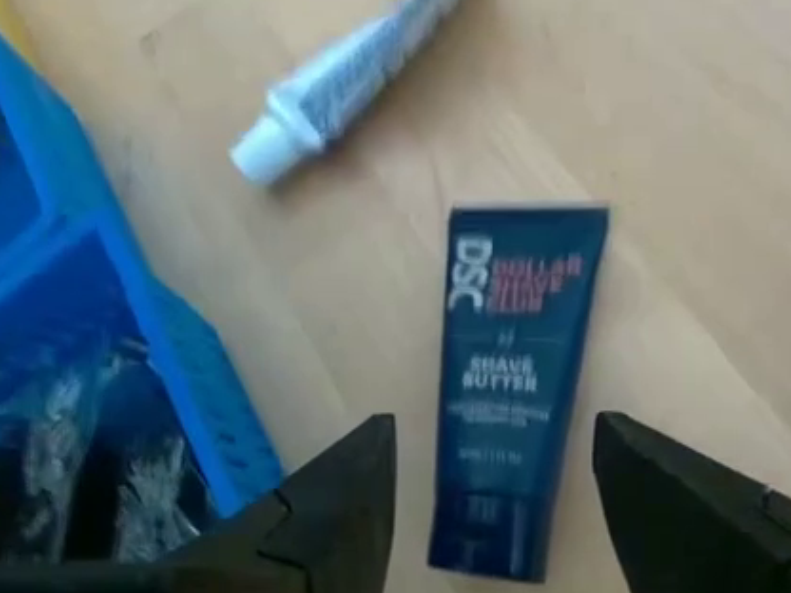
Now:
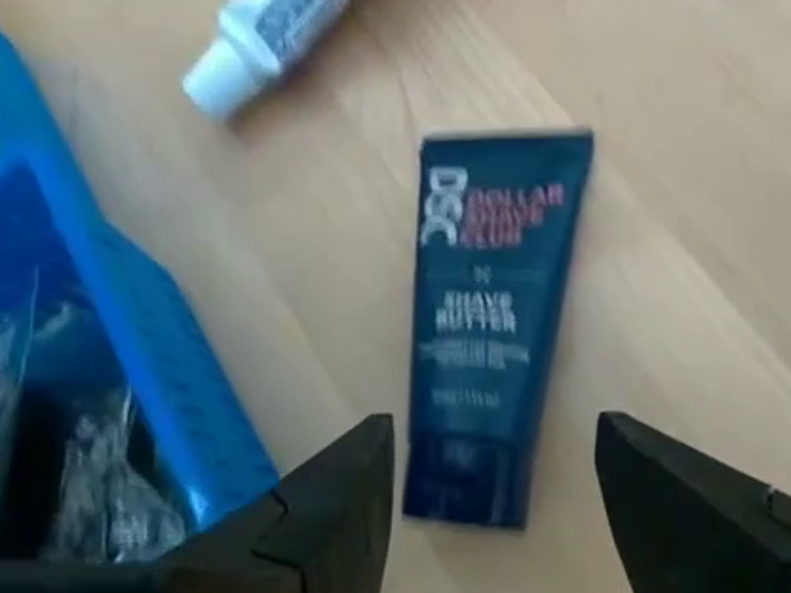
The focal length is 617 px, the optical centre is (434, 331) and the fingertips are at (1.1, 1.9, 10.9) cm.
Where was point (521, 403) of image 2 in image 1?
[541, 459]
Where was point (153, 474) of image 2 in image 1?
[202, 522]
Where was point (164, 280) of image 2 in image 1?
[210, 336]
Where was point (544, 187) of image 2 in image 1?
[564, 258]
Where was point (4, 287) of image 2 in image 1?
[68, 341]
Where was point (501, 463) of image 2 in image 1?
[521, 514]
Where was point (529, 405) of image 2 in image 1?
[549, 462]
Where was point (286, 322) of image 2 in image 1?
[320, 377]
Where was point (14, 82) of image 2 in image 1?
[79, 151]
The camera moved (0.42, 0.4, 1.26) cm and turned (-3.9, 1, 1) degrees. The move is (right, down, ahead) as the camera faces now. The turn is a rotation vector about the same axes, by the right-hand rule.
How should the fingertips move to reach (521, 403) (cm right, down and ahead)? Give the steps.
Same point in image 1: (541, 459)
Lens distortion: small, but there's too little parallax to triangulate reliably
Depth ~ 13.0 cm
Right of the camera = (x - centre x) * depth / focal length = (521 - 434) * 13.0 / 617 = 1.8 cm
Down from the camera = (y - centre y) * depth / focal length = (403 - 331) * 13.0 / 617 = 1.5 cm
From the fingertips = (right, down, depth) - fingertips = (1.8, 1.5, 13.0) - (1.1, 1.9, 10.9) = (0.7, -0.4, 2.1) cm
Would closing now pinch that exact spot? no
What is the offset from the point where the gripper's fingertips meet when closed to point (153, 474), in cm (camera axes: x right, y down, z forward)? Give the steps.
Same point in image 1: (202, 522)
Lens distortion: small
Corrected for the turn = (202, 522) rotated by (3.9, -1, -1) degrees = (197, 482)
Disparity in x = 197 - 153 = 44 px
Pixels from centre = 197 - 434 = -237 px
Depth = (focal length * move right - pixels from centre * move ahead) / disparity = (617 * 0.42 - (-237) * 1.26) / 44 = (259.14 - (-298.62)) / 44 = 557.76 / 44 = 12.7 cm
Right of the camera = (x - centre x) * depth / focal length = (153 - 434) * 12.7 / 617 = -5.8 cm
Down from the camera = (y - centre y) * depth / focal length = (474 - 331) * 12.7 / 617 = 2.9 cm
From the fingertips = (right, down, depth) - fingertips = (-5.8, 2.9, 12.7) - (1.1, 1.9, 10.9) = (-6.9, 1.0, 1.8) cm
Would closing now pinch that exact spot? no
